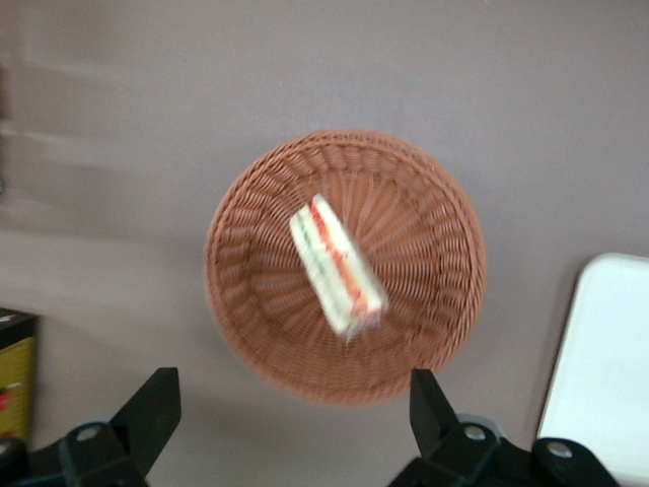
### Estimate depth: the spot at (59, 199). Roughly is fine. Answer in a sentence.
The spot at (59, 199) lies at roughly 47 cm from the camera.

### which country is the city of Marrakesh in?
Morocco

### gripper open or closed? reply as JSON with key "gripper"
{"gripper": "open"}

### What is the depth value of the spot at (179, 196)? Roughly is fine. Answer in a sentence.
The depth of the spot at (179, 196) is 46 cm.

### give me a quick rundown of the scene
A round woven basket sits on a plain grey surface with a wrapped sandwich in it. There's a white rounded-corner object at the right edge and part of a yellow and black item at the left. Two black gripper fingers show at the bottom.

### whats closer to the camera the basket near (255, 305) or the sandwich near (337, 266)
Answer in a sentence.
From the camera's viewpoint, the closer of the basket near (255, 305) and the sandwich near (337, 266) is the sandwich.

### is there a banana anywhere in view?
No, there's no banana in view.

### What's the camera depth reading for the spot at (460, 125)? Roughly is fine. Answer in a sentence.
The camera is separated from the spot at (460, 125) by 44 cm.

